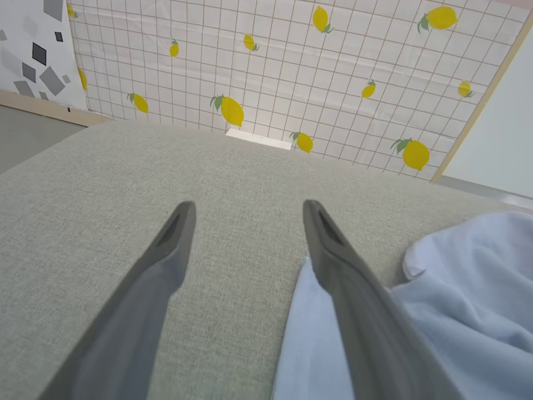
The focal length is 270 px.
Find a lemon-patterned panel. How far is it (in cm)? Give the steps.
Location: (300, 72)
Edges: (88, 90), (486, 90)
Apparent size = 486 - 88 = 398 px
Real size: about 124.7 cm
Depth = focal length * real size / apparent size = 270 * 124.7 / 398 = 84.6 cm
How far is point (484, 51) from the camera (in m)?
0.638
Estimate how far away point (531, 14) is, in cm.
57.5
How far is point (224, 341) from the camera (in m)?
0.163
